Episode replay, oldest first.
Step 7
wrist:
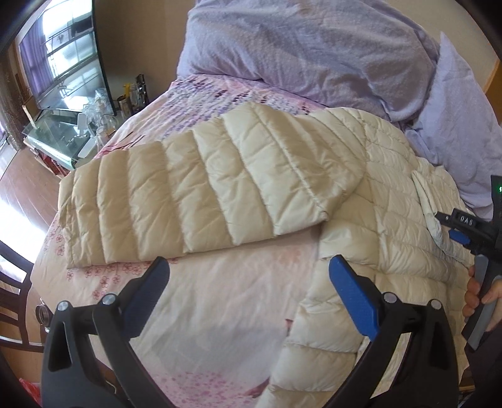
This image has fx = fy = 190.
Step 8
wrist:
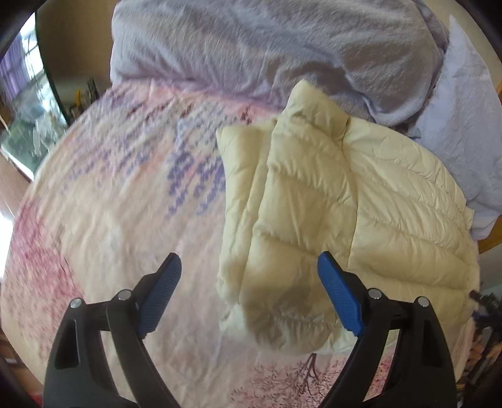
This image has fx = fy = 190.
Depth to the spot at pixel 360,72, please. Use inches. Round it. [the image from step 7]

About 10 inches

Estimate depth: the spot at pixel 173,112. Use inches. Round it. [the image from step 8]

About 9 inches

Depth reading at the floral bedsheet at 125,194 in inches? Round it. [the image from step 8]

About 7 inches

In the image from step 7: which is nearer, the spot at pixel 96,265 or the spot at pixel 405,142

The spot at pixel 96,265

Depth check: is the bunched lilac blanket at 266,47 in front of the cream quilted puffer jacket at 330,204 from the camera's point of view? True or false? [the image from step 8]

False

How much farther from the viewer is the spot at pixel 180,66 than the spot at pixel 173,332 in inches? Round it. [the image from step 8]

About 4 inches

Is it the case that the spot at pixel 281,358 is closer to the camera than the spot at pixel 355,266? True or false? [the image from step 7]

True

